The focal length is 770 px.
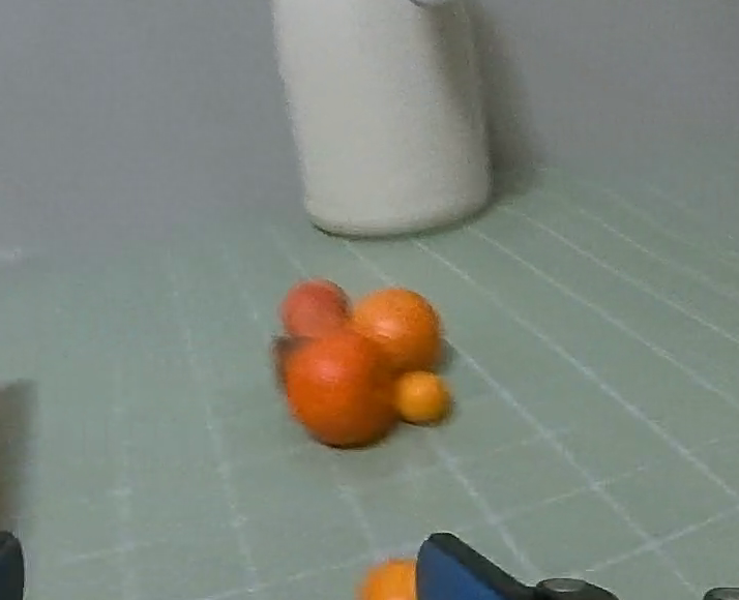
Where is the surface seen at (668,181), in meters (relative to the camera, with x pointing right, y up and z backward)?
(0.222, 0.088, -0.539)

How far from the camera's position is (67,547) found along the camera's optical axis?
0.231 meters

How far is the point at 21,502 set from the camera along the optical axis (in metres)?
0.258

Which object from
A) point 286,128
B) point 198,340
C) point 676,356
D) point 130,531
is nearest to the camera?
point 130,531

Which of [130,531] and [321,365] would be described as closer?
[130,531]

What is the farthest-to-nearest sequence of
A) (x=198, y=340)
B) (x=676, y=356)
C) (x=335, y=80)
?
(x=335, y=80) → (x=198, y=340) → (x=676, y=356)

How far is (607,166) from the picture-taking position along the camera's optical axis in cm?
59.2

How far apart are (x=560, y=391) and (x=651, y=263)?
0.473ft

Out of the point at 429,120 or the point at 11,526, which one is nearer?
the point at 11,526

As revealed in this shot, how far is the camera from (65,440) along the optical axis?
29.9 centimetres

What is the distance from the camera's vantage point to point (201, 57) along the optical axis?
0.537m

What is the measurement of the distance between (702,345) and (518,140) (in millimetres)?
346

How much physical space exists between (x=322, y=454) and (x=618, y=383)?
11.9 centimetres

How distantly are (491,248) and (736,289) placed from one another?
5.80 inches

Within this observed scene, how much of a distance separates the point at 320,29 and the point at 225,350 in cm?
20.3

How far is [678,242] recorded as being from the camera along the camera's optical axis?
1.395ft

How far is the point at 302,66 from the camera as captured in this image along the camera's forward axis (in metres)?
0.458

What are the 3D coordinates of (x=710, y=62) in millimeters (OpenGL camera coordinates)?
(327, 222, -656)

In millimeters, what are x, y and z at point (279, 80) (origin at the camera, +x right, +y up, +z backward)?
(-62, 163, -558)

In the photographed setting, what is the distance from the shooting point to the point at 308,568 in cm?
21.5

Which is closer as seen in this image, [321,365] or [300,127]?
[321,365]

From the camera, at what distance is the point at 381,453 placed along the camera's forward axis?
26.8 cm

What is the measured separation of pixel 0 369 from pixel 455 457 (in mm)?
248
